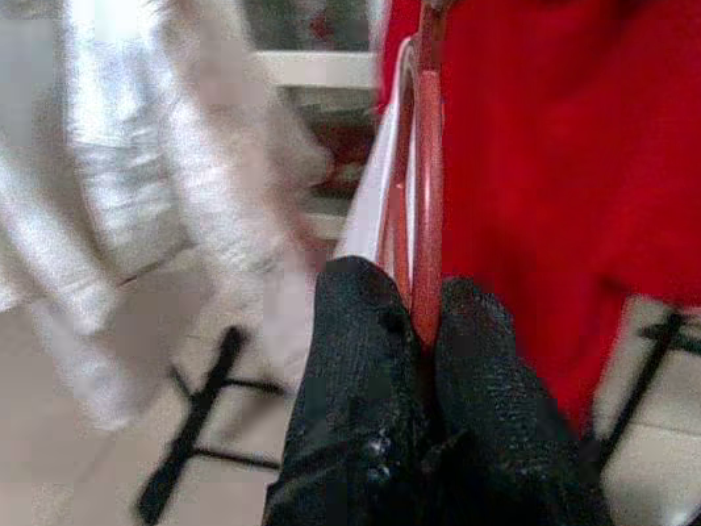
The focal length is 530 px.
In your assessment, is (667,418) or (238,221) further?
(667,418)

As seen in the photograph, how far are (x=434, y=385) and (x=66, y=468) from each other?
3.324ft

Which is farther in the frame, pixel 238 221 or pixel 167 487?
pixel 167 487

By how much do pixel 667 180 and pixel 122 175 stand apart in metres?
0.38

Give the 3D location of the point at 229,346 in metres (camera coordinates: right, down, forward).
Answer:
(-0.226, 0.157, 1.016)

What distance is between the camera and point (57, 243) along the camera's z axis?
419 mm

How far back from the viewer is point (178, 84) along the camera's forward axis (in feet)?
1.08

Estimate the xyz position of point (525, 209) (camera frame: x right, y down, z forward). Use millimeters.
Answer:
(139, -42, 416)

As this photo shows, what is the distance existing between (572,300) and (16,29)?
1.554 feet

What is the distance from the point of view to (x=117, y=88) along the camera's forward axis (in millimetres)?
361

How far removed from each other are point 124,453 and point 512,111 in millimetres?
836

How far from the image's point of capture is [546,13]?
0.33m

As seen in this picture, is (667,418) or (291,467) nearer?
(291,467)

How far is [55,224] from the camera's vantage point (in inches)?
16.48

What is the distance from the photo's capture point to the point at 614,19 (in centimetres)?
29.3

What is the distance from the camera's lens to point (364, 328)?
0.07m

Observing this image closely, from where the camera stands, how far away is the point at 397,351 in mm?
67
